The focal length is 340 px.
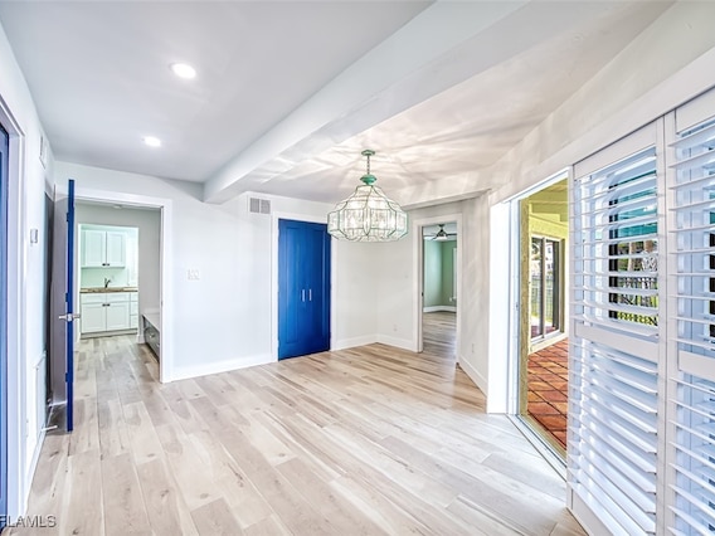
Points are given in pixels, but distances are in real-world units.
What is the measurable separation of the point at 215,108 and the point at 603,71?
2282mm

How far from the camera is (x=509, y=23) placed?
109cm

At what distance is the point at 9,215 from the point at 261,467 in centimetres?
211

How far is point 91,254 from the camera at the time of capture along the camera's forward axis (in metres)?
6.94

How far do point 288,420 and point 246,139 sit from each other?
2436 mm

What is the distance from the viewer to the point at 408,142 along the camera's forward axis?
2.73 metres

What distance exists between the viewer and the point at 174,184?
4.13 m

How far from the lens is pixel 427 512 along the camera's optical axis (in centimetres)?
184

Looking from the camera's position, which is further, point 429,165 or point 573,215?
point 429,165

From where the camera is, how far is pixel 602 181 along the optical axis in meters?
1.58

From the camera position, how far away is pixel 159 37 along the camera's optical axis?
1.60m

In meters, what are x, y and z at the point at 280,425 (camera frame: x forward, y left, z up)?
(2.90, 0.65, -1.35)

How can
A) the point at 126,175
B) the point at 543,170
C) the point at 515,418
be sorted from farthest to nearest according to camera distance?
the point at 126,175
the point at 515,418
the point at 543,170

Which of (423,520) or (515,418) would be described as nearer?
(423,520)

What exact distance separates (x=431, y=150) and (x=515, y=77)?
3.83 feet

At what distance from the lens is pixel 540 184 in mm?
2254

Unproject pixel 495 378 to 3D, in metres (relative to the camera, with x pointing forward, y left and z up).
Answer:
(3.07, -1.28, -1.02)

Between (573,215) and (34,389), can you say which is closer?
(573,215)

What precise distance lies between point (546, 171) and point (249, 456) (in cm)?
280

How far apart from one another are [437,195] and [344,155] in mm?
1342

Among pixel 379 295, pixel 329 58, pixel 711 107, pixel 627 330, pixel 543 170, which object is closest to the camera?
pixel 711 107

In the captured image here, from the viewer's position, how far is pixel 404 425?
286cm

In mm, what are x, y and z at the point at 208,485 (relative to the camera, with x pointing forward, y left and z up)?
(2130, 921, -1349)
